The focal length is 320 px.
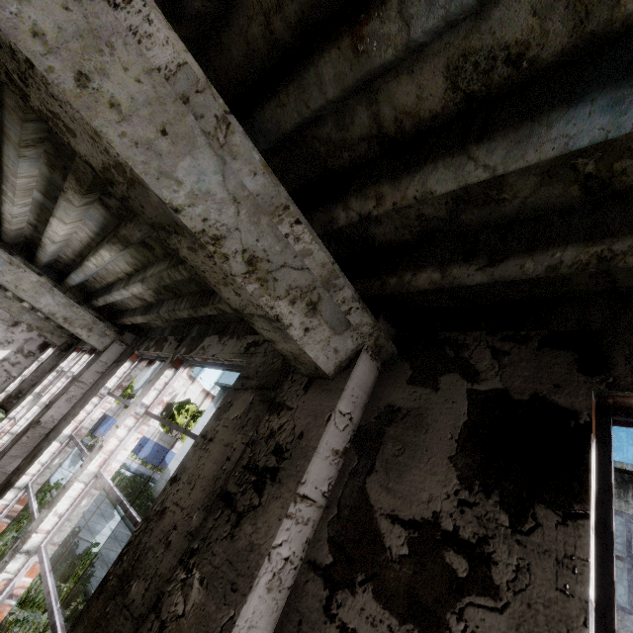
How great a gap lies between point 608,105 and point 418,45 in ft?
1.96

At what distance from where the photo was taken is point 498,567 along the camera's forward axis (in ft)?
3.68

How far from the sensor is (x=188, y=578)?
5.04 ft

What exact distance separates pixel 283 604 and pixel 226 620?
266 millimetres

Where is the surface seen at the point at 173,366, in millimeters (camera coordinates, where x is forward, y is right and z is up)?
(4312, -1947, -681)

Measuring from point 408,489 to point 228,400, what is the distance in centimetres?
185

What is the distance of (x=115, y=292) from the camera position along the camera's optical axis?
4645 mm

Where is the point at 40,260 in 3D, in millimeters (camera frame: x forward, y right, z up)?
(5223, -4562, 922)

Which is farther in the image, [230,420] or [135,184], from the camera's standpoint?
[230,420]

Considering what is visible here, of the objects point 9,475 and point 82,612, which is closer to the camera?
point 82,612

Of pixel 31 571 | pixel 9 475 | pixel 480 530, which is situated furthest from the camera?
pixel 9 475

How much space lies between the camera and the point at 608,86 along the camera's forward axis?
873 millimetres

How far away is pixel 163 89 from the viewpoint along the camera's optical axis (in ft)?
3.86

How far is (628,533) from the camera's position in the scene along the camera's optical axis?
7.69m

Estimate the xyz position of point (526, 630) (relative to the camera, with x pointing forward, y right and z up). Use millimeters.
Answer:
(989, 657, -981)

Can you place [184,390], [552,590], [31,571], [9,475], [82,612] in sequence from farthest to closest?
1. [184,390]
2. [9,475]
3. [31,571]
4. [82,612]
5. [552,590]

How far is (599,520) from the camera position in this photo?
3.75 ft

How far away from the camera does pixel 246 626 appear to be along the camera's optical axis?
1299mm

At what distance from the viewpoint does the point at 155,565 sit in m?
2.03

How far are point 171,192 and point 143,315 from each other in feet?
13.8

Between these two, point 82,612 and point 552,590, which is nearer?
point 552,590

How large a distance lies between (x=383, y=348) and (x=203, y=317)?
3.00m

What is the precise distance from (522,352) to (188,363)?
3942 mm
